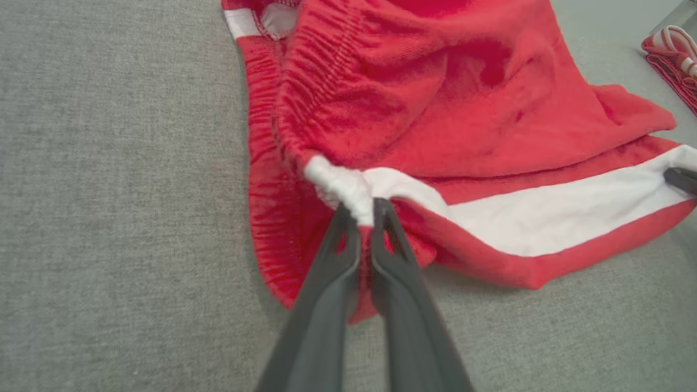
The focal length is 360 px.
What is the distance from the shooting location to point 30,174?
11.9cm

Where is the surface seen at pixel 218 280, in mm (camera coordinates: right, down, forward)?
(-45, 30, 124)

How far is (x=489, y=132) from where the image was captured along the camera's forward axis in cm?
16.5

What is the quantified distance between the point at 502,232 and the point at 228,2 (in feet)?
0.596

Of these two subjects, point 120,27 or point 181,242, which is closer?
point 181,242

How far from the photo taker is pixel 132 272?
11.6cm

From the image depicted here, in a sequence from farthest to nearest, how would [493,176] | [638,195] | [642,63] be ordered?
1. [642,63]
2. [638,195]
3. [493,176]

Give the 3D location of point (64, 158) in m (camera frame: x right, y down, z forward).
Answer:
(-0.102, -0.014, 0.125)

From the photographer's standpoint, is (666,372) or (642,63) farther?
(642,63)

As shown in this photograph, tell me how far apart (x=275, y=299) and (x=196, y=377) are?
34 mm

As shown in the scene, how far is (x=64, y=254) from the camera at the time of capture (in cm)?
11.2

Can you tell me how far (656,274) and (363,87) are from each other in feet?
0.720

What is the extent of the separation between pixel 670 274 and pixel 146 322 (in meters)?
0.283

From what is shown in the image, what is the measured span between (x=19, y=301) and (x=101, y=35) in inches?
4.57

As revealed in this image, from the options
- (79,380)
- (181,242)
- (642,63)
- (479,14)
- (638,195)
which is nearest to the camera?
(79,380)

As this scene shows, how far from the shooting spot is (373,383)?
12.8cm

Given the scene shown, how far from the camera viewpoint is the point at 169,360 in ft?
0.362

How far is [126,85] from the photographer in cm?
14.6

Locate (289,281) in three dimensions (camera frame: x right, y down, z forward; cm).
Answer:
(-2.0, 2.9, 12.2)

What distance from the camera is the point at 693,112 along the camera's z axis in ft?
1.177

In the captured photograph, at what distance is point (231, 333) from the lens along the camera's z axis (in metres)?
0.119

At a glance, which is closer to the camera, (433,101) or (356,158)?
(356,158)

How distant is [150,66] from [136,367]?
0.400ft
